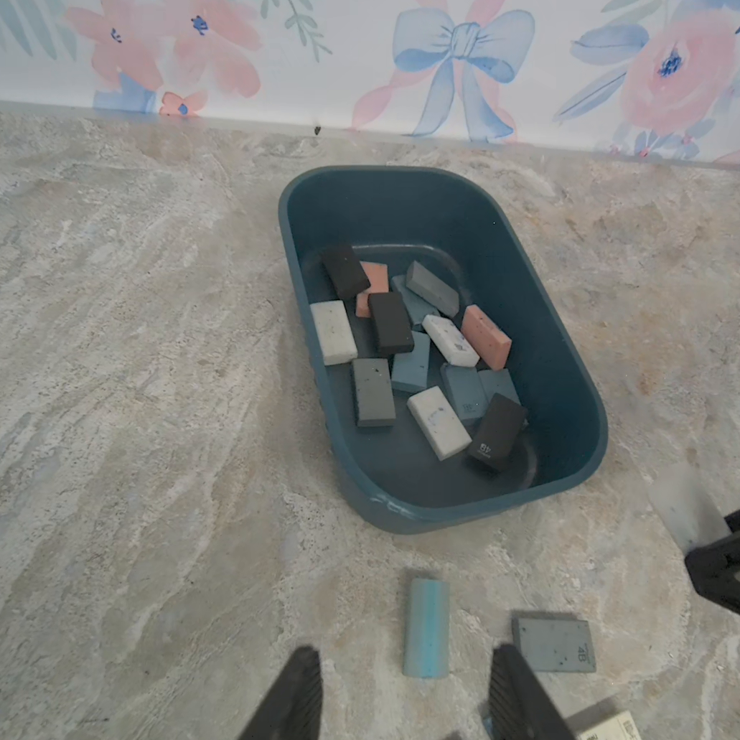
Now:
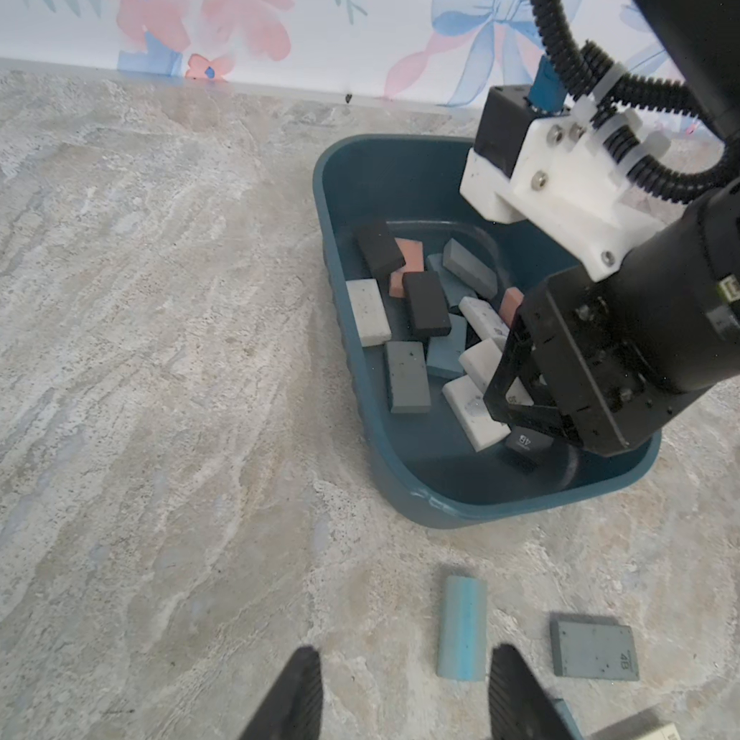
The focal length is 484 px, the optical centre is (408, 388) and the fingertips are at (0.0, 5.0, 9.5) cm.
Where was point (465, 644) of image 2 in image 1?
[429, 643]
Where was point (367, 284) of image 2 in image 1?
[334, 305]
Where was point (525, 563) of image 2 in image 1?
[488, 564]
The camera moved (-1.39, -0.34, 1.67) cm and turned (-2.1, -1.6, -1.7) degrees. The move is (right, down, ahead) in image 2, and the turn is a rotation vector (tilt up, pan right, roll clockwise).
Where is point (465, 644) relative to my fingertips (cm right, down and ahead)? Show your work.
Same point in image 1: (429, 643)
Lens distortion: small
Without the rotation = (429, 643) rotated by (2.1, 1.6, 1.7) degrees = (435, 622)
Parallax in x = 435 − 465 = -30 px
Pixels from centre = 435 − 408 = 27 px
Depth = (focal length × move right − pixels from centre × move ahead) / parallax = (484 × (-1.39) − 27 × 1.67) / (-30) = (-672.76 − 45.09) / (-30) = -717.85 / (-30) = 23.9 cm
Right of the camera ≈ 2.8 cm
Down from the camera ≈ 11.8 cm
Offset = (right, down, depth) − fingertips = (2.8, 11.8, 23.9) − (0.0, 5.0, 9.5) = (2.8, 6.8, 14.4) cm
Between the fingers? no
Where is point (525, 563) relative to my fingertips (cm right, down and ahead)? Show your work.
Same point in image 1: (488, 564)
Lens distortion: small
Without the rotation = (488, 564) rotated by (2.1, 1.6, 1.7) degrees = (496, 547)
Parallax in x = 496 − 525 = -29 px
Pixels from centre = 496 − 408 = 88 px
Depth = (focal length × move right − pixels from centre × move ahead) / parallax = (484 × (-1.39) − 88 × 1.67) / (-29) = (-672.76 − 146.96) / (-29) = -819.72 / (-29) = 28.3 cm
Right of the camera ≈ 6.8 cm
Down from the camera ≈ 9.5 cm
Offset = (right, down, depth) − fingertips = (6.8, 9.5, 28.3) − (0.0, 5.0, 9.5) = (6.8, 4.5, 18.8) cm
Between the fingers? no
